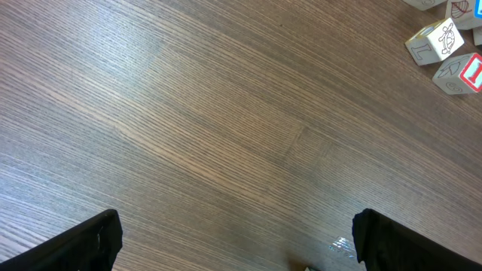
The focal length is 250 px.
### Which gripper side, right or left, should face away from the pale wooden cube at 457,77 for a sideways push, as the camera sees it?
Left.

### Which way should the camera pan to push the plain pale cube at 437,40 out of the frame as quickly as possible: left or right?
Left.

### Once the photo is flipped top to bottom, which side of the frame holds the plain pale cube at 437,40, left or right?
Right.

